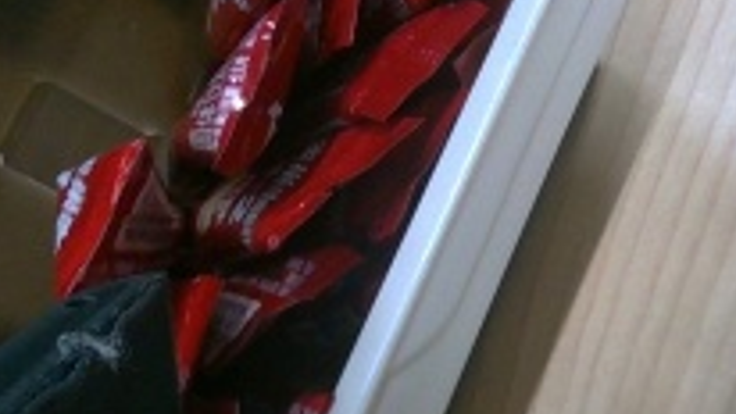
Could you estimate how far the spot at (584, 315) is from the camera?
16.2 cm
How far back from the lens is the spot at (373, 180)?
13.6 cm
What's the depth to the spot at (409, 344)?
12.0 cm
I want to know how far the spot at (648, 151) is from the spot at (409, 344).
8.3 cm
